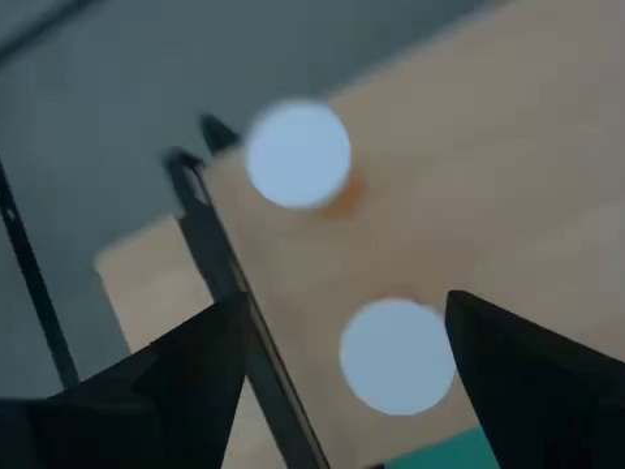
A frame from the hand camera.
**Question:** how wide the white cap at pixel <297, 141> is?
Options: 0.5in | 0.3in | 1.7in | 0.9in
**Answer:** 1.7in

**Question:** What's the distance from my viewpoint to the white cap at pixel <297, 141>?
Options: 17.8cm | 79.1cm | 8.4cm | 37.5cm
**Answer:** 17.8cm

